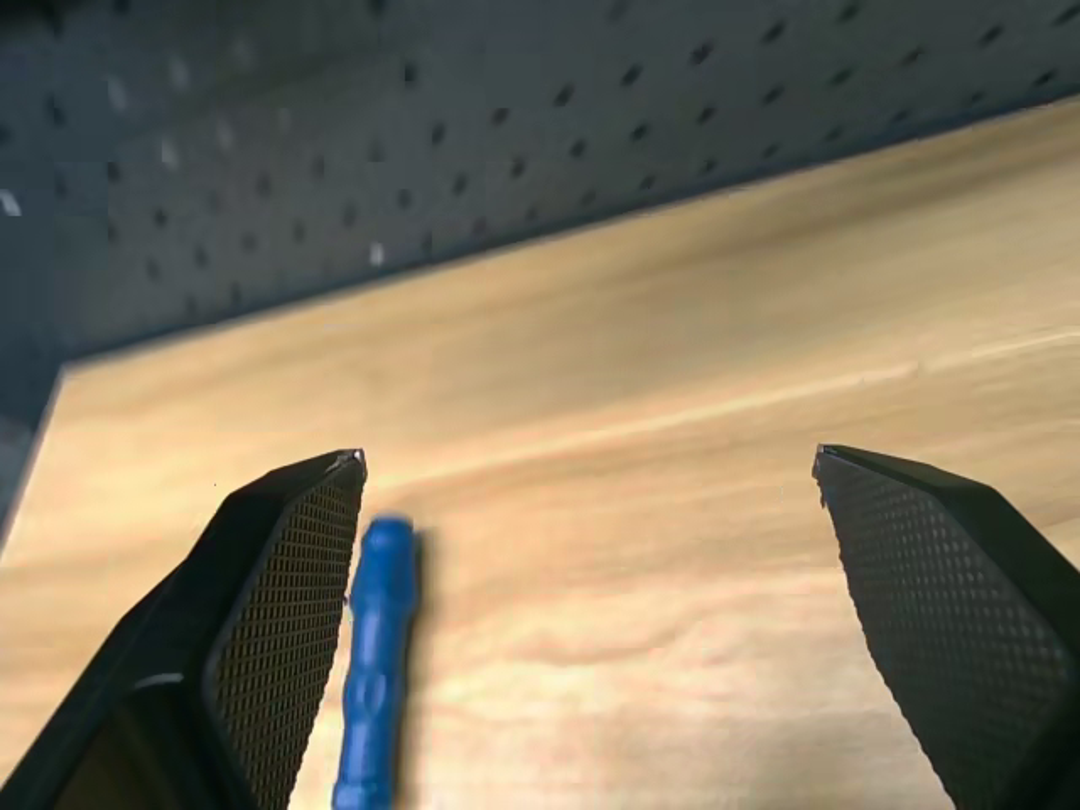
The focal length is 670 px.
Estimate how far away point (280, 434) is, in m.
0.284
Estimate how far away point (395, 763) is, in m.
0.199
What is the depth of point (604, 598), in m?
0.204
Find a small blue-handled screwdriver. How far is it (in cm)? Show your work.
Position in the image: (383, 586)
Opposite edges: (349, 661), (403, 666)
Size in the image = √((403 − 349)² + (666 − 661)²) = 54 px
Physical size ≈ 1.6 cm
Distance = focal length × physical size ÷ size in the image = 670 × 1.6 ÷ 54 = 19.9 cm
